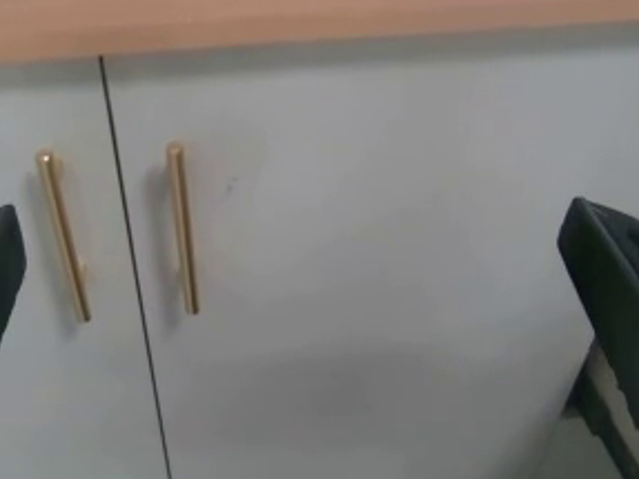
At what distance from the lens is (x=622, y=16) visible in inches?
17.35

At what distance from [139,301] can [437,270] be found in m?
0.233

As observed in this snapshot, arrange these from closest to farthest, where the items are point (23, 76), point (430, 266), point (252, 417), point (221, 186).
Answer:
point (23, 76)
point (221, 186)
point (430, 266)
point (252, 417)

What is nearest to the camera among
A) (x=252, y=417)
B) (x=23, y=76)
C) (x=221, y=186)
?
(x=23, y=76)

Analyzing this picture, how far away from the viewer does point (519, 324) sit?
2.141ft

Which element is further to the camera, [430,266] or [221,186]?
[430,266]

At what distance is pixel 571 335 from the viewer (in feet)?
2.227

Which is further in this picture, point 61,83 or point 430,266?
point 430,266

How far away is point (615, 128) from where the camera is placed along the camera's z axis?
20.61 inches

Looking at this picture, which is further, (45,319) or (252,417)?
(252,417)

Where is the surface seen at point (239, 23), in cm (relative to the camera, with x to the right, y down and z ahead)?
(-4.4, -11.5, 38.8)

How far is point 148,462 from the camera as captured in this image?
0.677 m

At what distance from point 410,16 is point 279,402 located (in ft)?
1.226

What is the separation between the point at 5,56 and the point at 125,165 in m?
0.103

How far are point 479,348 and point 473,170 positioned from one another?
8.21 inches

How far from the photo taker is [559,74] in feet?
1.575

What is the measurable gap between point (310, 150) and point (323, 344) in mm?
201

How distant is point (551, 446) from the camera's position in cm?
80.4

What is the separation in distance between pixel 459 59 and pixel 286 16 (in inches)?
4.74

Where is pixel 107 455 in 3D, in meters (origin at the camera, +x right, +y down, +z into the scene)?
(-0.198, 0.201, 0.654)

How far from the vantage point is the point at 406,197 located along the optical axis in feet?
1.716

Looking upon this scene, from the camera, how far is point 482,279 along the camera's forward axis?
0.602m

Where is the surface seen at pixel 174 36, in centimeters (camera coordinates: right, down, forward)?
(-7.8, -10.8, 38.4)
